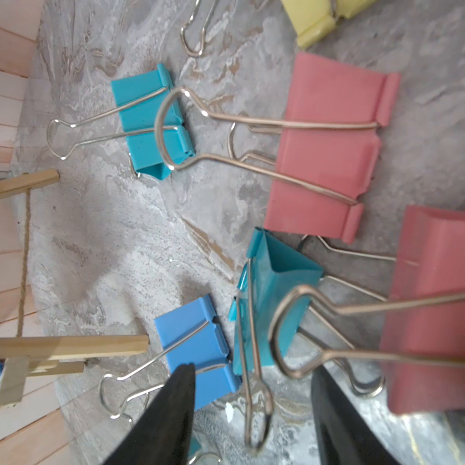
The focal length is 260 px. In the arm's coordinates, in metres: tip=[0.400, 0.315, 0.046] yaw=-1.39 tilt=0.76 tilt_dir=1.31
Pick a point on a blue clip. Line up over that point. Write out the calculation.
Blue clip: at (204, 351)
Going straight down, the gripper lands at: (295, 342)
Error right in the image: about -0.049 m
Error up in the image: about -0.018 m
Image right, in the arm's axes = (cos(yaw), sin(yaw)) = (cos(-1.39), sin(-1.39)) = (0.180, -0.984)
Image up, in the arm's axes = (-sin(yaw), cos(yaw)) = (0.984, 0.180)
Move = error right * image right + error up * image up = -0.049 * (0.180, -0.984) + (-0.018) * (0.984, 0.180) = (-0.027, 0.045) m
New position = tip + move = (0.400, 0.315) + (-0.027, 0.045) = (0.373, 0.360) m
Length of the move = sqrt((-0.027)^2 + 0.045^2) = 0.052 m
Already lined up (within 0.02 m)? 0.052 >= 0.02, so no
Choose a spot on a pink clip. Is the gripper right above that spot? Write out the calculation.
Pink clip: at (335, 91)
Going straight down, the gripper lands at: (295, 342)
Error right in the image: about 0.019 m
Error up in the image: about 0.091 m
Image right, in the arm's axes = (cos(yaw), sin(yaw)) = (cos(-1.39), sin(-1.39)) = (0.180, -0.984)
Image up, in the arm's axes = (-sin(yaw), cos(yaw)) = (0.984, 0.180)
Move = error right * image right + error up * image up = 0.019 * (0.180, -0.984) + 0.091 * (0.984, 0.180) = (0.093, -0.002) m
New position = tip + move = (0.400, 0.315) + (0.093, -0.002) = (0.493, 0.313) m
Length of the move = sqrt(0.093^2 + (-0.002)^2) = 0.093 m
Lined up (within 0.02 m)? 0.093 >= 0.02, so no
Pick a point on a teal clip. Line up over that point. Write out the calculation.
Teal clip: at (131, 88)
Going straight down, the gripper lands at: (295, 342)
Error right in the image: about -0.094 m
Error up in the image: about 0.113 m
Image right, in the arm's axes = (cos(yaw), sin(yaw)) = (cos(-1.39), sin(-1.39)) = (0.180, -0.984)
Image up, in the arm's axes = (-sin(yaw), cos(yaw)) = (0.984, 0.180)
Move = error right * image right + error up * image up = -0.094 * (0.180, -0.984) + 0.113 * (0.984, 0.180) = (0.094, 0.113) m
New position = tip + move = (0.400, 0.315) + (0.094, 0.113) = (0.494, 0.428) m
Length of the move = sqrt(0.094^2 + 0.113^2) = 0.147 m
Already lined up (within 0.02 m)? 0.147 >= 0.02, so no
